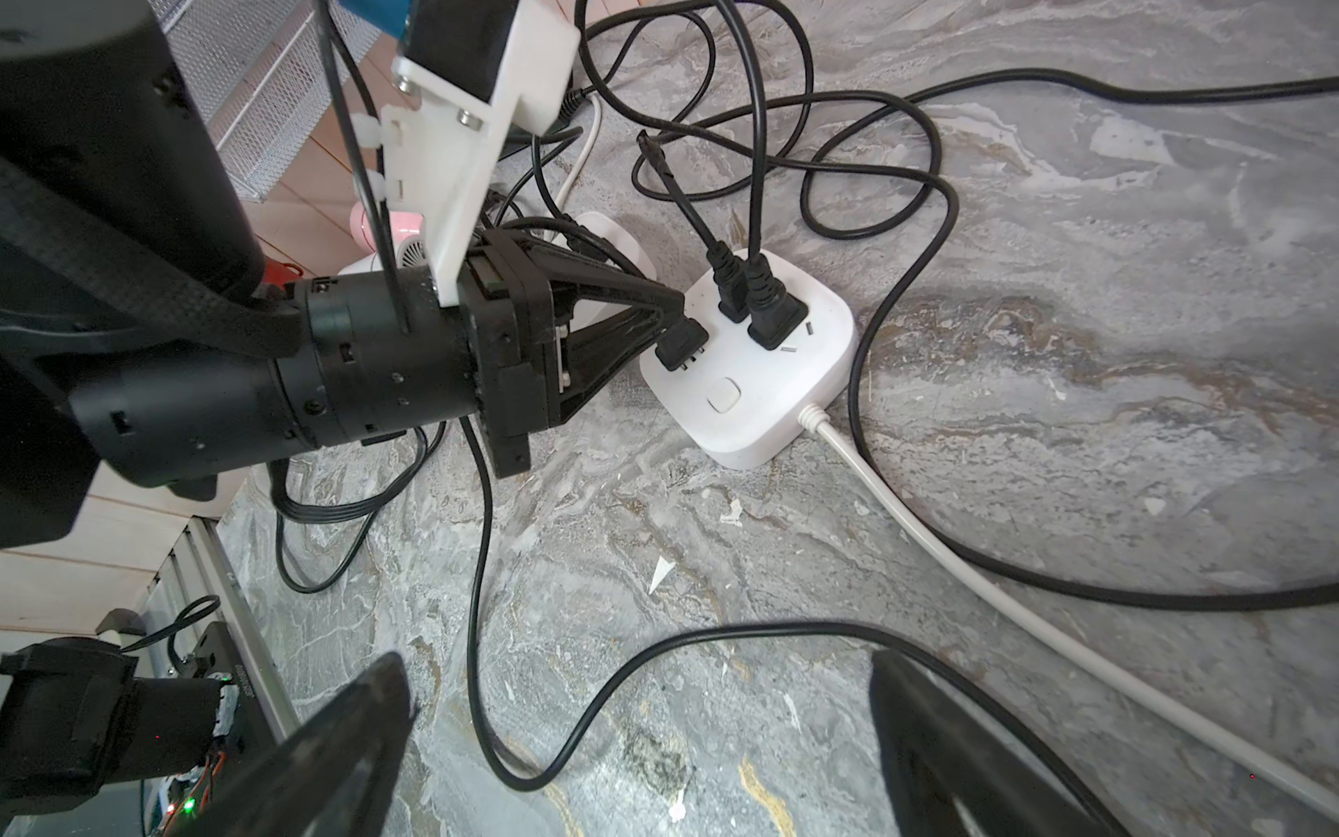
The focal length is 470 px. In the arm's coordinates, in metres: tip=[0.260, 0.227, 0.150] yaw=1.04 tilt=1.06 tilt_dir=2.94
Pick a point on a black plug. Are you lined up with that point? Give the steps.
Black plug: at (778, 312)
Going straight down, the gripper lands at: (806, 689)
Error right in the image: about 0.023 m (measured in the arm's xy plane; from this camera angle, the point appears left of the landing spot)
Error up in the image: about 0.143 m
Image right, in the arm's axes = (cos(yaw), sin(yaw)) = (cos(1.04), sin(1.04)) = (0.506, 0.862)
Image up, in the arm's axes = (-sin(yaw), cos(yaw)) = (-0.862, 0.506)
Move = error right * image right + error up * image up = 0.023 * (0.506, 0.862) + 0.143 * (-0.862, 0.506) = (-0.112, 0.092) m
Target = tip + move = (0.260, 0.227) + (-0.112, 0.092) = (0.148, 0.319) m
Distance to move = sqrt((-0.112)^2 + 0.092^2) = 0.145 m
Lined up (within 0.02 m)? 0.145 >= 0.02, so no
